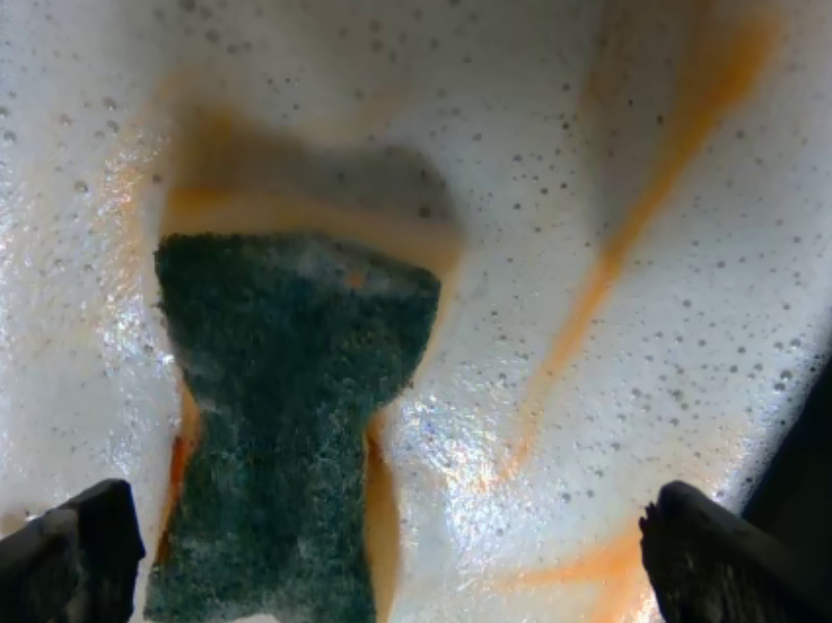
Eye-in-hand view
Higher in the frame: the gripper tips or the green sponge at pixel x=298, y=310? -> the green sponge at pixel x=298, y=310
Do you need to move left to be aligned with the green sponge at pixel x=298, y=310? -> yes
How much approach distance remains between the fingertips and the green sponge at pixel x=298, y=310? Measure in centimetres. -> ~2.6 cm
